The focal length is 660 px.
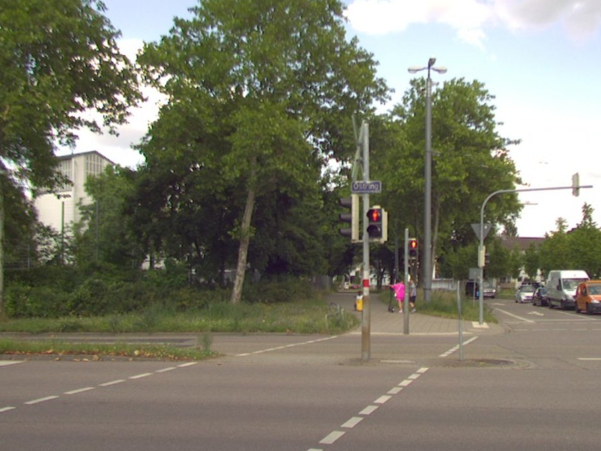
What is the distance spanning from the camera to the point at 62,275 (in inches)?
1237

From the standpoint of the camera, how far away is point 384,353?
1417 cm

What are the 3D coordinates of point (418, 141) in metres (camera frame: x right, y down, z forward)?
(6.92, -4.76, 38.58)

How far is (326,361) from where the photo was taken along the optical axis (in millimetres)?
11983

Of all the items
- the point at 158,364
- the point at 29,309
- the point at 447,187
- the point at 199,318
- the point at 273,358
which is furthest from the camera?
the point at 447,187

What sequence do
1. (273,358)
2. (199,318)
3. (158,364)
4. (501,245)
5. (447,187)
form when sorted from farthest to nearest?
(501,245), (447,187), (199,318), (273,358), (158,364)

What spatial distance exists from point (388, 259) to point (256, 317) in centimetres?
4999

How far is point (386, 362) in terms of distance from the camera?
39.0 ft

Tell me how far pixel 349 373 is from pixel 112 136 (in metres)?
18.1

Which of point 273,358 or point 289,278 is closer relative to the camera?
point 273,358

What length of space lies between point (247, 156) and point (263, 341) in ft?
24.0

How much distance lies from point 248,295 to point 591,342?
17611mm

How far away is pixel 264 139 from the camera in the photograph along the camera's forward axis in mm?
21530

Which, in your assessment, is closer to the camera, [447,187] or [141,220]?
[141,220]

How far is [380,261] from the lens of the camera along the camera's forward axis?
7810cm

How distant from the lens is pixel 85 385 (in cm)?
933

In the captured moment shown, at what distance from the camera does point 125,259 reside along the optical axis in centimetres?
3437

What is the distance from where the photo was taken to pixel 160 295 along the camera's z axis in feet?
94.4

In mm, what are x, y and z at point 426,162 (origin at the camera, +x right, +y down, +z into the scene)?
(6807, -3271, 35631)

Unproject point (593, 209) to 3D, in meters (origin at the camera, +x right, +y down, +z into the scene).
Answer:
(22.27, -1.14, 49.61)

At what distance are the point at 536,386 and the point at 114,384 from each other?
234 inches

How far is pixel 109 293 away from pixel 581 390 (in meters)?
22.7

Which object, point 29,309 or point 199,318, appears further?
point 29,309
